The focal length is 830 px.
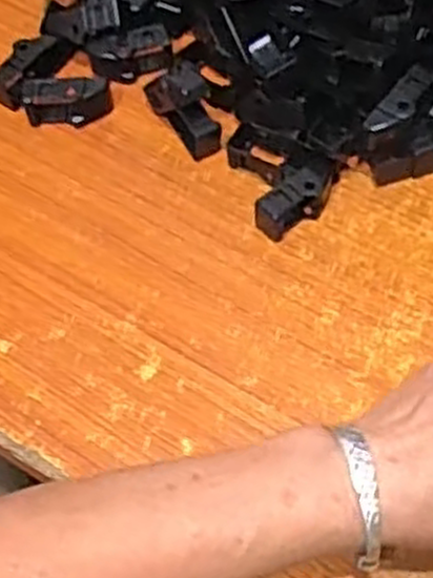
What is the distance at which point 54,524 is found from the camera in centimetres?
29.8

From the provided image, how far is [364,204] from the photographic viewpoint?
0.47 metres

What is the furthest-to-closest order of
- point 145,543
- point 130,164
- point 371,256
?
point 130,164 > point 371,256 > point 145,543

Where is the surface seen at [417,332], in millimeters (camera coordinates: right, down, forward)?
(104, 23, 426)

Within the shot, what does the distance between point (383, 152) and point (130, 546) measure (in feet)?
0.88

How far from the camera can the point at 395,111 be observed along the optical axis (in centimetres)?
45.3

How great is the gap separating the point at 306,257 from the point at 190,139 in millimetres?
98

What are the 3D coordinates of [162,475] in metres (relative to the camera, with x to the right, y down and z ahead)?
(-0.022, 0.074, 0.324)

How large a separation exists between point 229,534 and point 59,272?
0.664 ft

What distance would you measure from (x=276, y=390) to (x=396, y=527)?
11.2 centimetres

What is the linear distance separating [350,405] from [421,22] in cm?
20.8

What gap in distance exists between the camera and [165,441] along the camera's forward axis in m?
0.40

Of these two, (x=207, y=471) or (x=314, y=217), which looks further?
(x=314, y=217)

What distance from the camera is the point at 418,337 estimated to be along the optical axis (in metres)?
0.42

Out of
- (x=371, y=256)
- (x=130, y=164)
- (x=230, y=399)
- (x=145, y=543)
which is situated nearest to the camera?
(x=145, y=543)

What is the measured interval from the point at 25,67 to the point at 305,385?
0.26 metres

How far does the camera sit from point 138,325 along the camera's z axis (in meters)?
0.44

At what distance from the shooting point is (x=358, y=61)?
0.47 meters

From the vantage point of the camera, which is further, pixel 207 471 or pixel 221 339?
pixel 221 339

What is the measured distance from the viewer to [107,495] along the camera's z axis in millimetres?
313

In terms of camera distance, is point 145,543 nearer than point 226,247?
Yes

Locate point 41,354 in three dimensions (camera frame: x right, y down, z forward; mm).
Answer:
(-91, 34, 430)

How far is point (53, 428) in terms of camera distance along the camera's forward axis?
0.41m
